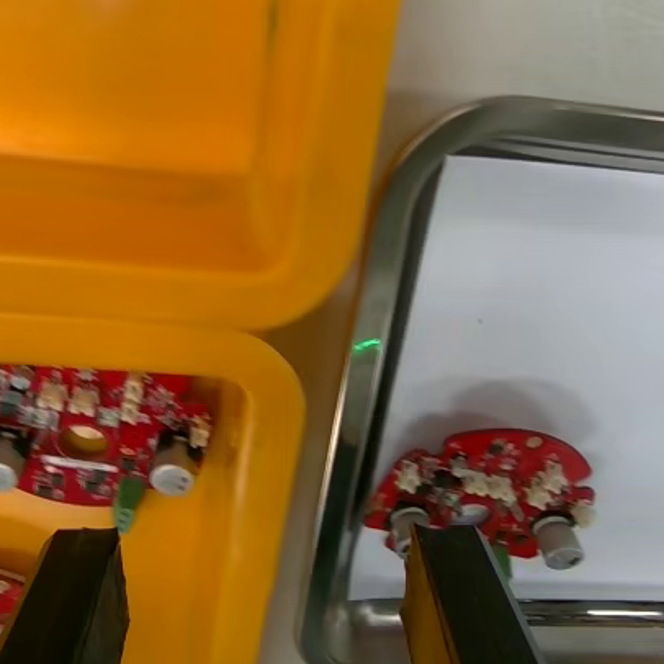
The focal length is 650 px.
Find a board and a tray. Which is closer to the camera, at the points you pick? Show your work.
Board: pixel (483, 489), depth ≈ 25.5 cm
Tray: pixel (368, 391), depth ≈ 22.1 cm
Compare the depths: 22.1 < 25.5
Closer to the camera: tray
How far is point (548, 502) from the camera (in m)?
0.26
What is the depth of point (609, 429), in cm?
26.6
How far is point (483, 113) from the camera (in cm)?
18.2
